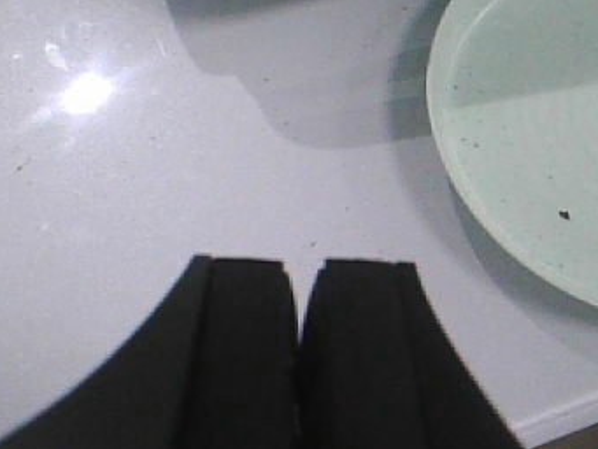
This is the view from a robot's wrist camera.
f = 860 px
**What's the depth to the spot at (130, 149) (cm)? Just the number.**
36

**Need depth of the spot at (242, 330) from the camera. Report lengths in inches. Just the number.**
4

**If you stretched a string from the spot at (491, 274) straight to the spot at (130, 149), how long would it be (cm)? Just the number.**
16

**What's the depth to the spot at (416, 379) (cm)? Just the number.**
9

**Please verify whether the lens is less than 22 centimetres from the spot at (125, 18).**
no

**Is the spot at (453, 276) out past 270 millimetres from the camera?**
yes

